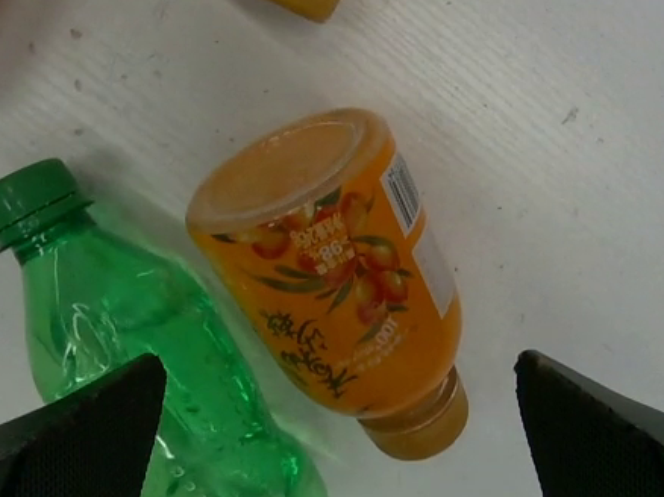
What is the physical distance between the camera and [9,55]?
198mm

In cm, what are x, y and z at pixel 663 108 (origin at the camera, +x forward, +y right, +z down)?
(20.8, 11.6, -4.9)

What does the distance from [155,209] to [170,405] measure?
69mm

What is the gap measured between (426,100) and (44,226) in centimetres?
12.8

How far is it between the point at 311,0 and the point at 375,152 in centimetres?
4.7

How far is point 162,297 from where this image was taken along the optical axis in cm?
19.6

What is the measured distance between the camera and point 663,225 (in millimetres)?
220

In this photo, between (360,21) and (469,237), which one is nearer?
(360,21)

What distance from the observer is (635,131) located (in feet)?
0.689

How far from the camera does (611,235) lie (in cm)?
22.1

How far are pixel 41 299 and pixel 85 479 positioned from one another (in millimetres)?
90

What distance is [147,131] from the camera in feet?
0.676

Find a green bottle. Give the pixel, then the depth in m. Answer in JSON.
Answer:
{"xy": [203, 412], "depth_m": 0.193}

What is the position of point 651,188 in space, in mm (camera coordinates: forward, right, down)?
(216, 117, -22)

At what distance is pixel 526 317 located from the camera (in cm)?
23.0

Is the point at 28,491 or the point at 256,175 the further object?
the point at 256,175

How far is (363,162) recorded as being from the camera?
0.501 ft

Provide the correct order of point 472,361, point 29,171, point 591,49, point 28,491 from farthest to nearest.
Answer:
point 472,361, point 591,49, point 29,171, point 28,491
